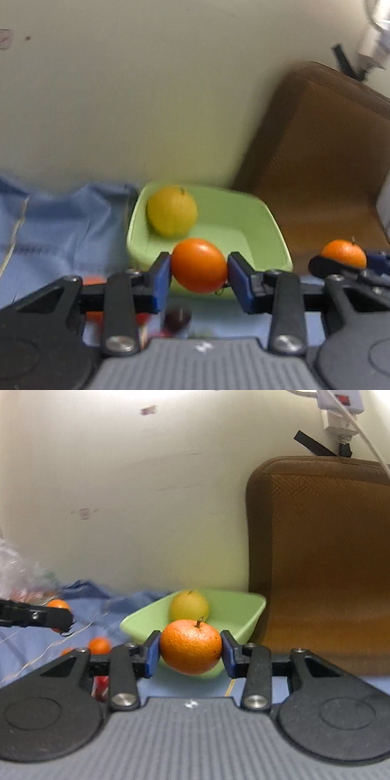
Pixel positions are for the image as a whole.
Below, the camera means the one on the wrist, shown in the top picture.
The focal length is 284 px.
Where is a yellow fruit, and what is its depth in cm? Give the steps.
Pixel: (171, 210)
Endpoints: (172, 185), (172, 238)
Size in the image = 238 - 185 = 53 px
Actual size ≈ 6.5 cm
Depth = focal length · actual size / size in the image = 284 · 6.5 / 53 = 34.8 cm
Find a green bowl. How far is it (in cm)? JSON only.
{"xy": [250, 232], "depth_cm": 39.5}
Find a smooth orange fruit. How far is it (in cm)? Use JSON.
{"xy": [199, 265], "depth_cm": 14.0}
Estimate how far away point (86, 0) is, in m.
0.232
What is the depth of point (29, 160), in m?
0.315
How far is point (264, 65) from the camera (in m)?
0.333
